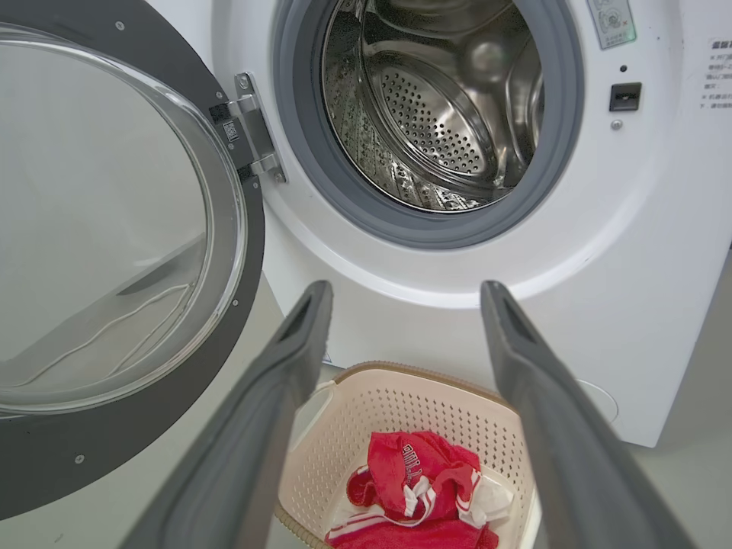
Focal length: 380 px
depth excess of point 194,144 over point 576,193: 9cm
depth excess of point 435,424 over point 601,243: 21cm
depth excess of point 377,326 over point 712,239: 30cm
point 380,471 camera depth: 51cm
